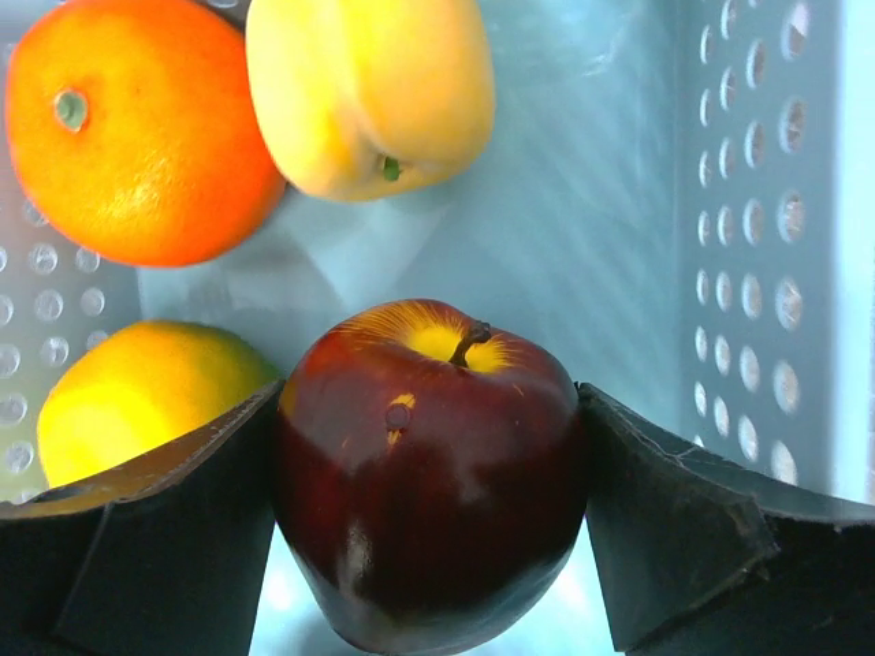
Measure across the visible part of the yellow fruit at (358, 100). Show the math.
Physical size ≈ 5.7 cm
Opposite edges: (253, 100), (494, 100)
Size in the image = 494 − 253 = 241 px
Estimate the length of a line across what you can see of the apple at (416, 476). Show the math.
Physical size ≈ 6.6 cm
Opposite edges: (272, 473), (585, 481)
Size in the image = √((585 − 272)² + (481 − 473)²) = 313 px
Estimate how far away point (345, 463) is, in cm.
9.7
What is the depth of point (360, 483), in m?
0.096
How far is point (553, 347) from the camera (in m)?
0.170
